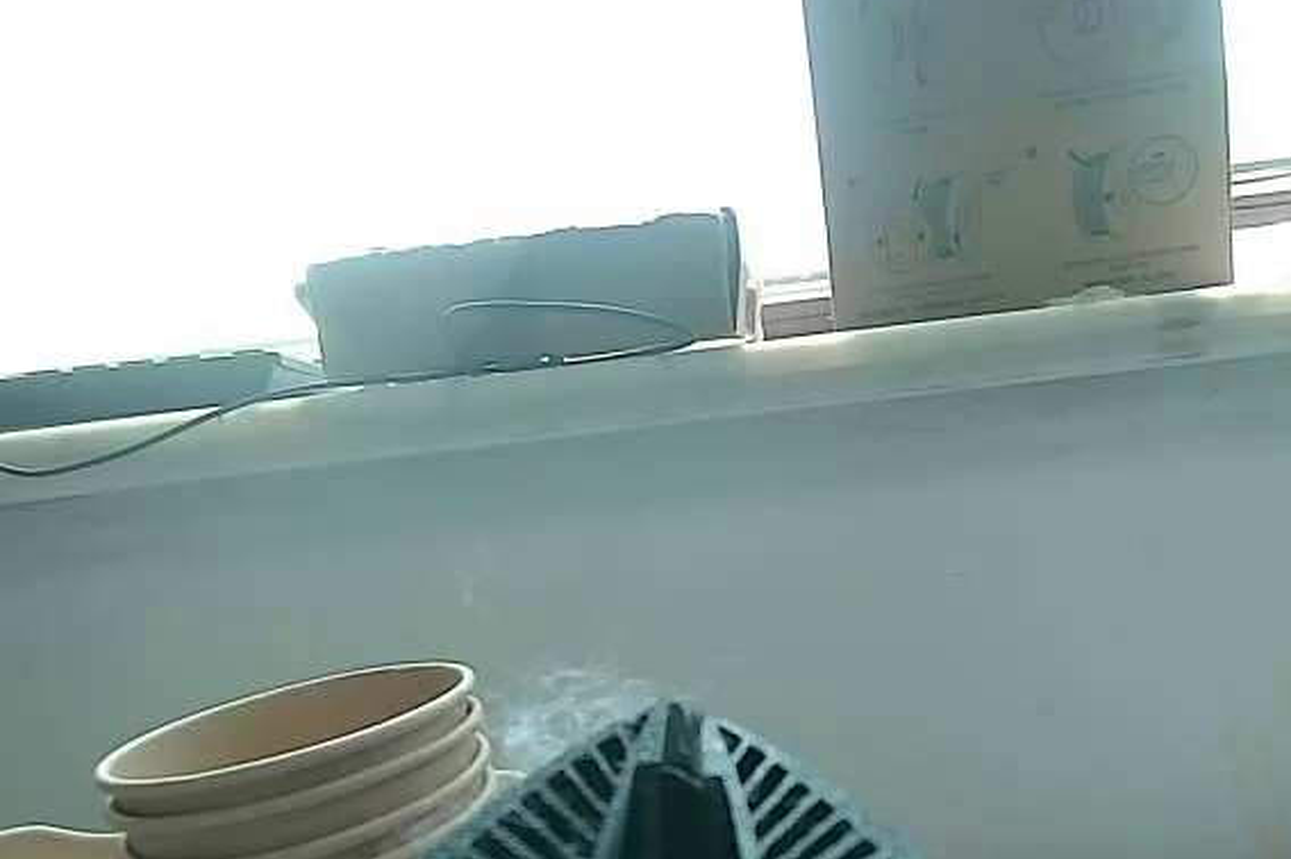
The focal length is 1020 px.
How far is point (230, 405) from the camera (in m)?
0.456
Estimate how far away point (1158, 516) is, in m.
0.467
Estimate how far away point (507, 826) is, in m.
0.107
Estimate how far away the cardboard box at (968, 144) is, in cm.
44.9
